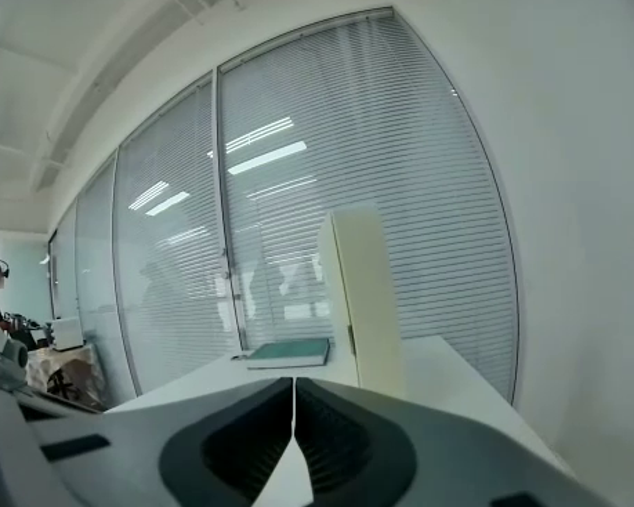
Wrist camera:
If I'm looking through this camera, how far away is the surface at x=404, y=202?
Options: 70 cm | 45 cm | 108 cm | 166 cm
70 cm
If I'm looking through this camera, how far away is the surface at x=122, y=170?
Options: 125 cm | 479 cm | 244 cm
125 cm
If I'm looking through this camera, how far away is the surface at x=274, y=184?
Options: 376 cm | 177 cm | 40 cm | 84 cm
84 cm
If I'm looking through this camera, how far away is the surface at x=198, y=370?
Options: 117 cm | 60 cm
60 cm
